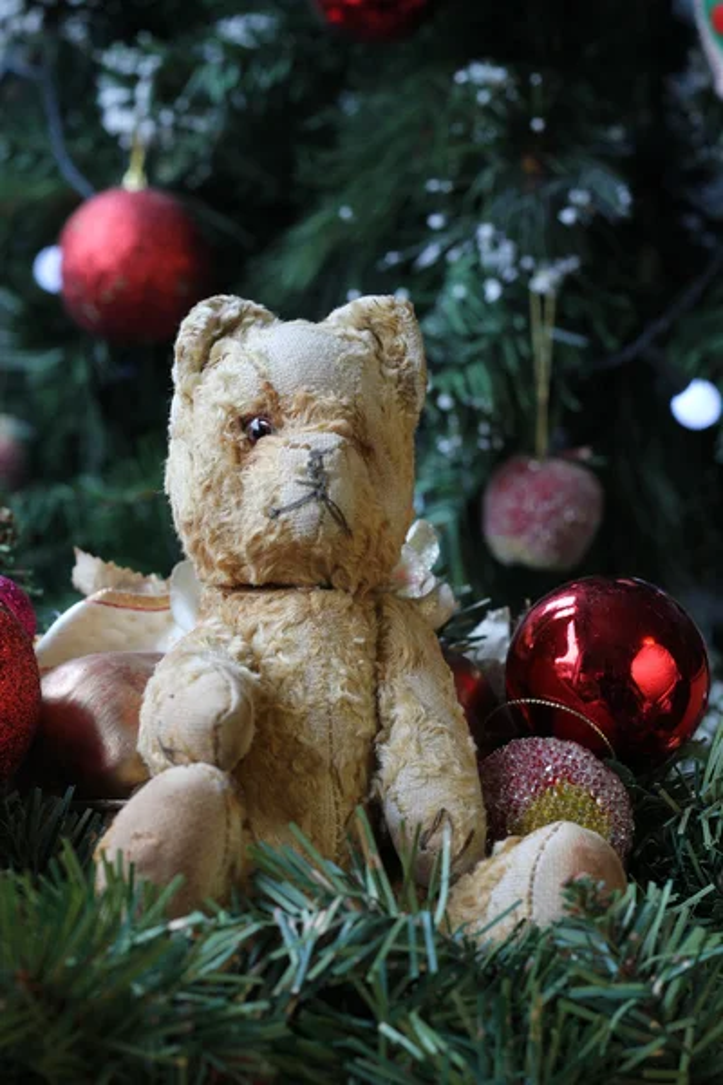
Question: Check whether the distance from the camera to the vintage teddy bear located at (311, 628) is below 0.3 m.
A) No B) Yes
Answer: A

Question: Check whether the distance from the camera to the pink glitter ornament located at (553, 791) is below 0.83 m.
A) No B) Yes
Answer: B

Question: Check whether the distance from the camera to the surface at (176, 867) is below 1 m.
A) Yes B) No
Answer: A

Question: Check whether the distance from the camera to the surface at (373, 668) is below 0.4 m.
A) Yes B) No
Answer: B

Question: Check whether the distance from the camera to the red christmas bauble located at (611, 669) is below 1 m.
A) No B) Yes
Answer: B

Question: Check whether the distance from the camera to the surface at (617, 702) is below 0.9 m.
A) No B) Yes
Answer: B

